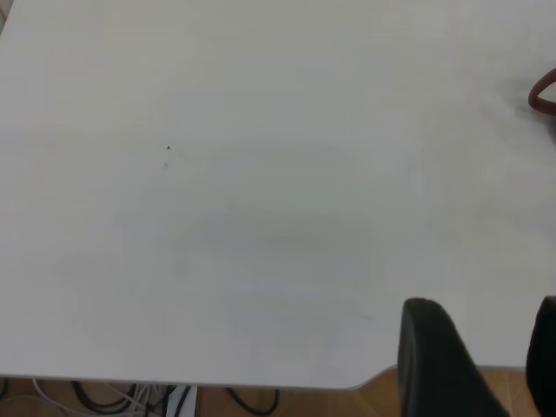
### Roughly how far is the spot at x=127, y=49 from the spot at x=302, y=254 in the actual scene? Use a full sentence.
The segment joining the spot at x=127, y=49 and the spot at x=302, y=254 has a length of 32.1cm.

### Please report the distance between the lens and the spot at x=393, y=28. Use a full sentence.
From the viewpoint of this photo, the spot at x=393, y=28 is 62.8cm away.

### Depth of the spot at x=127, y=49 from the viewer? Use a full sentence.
The spot at x=127, y=49 lies at roughly 61.6cm from the camera.

